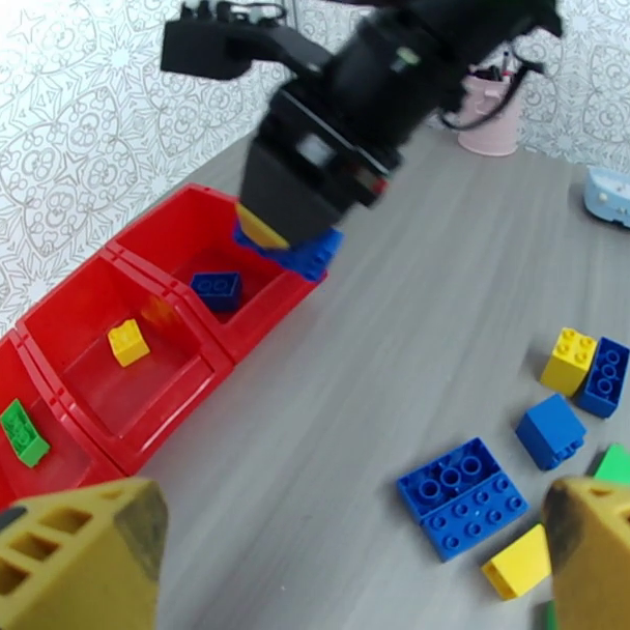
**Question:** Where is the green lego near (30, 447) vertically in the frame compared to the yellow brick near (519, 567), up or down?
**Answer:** up

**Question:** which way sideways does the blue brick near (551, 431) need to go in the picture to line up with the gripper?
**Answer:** left

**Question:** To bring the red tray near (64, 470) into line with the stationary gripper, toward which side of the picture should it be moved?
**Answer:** right

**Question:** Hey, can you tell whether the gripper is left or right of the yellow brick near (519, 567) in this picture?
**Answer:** left

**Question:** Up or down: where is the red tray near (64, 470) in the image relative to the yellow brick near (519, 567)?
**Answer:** up

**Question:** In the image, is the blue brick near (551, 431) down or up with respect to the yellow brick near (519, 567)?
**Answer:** up

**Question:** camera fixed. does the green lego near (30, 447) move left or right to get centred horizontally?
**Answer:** right

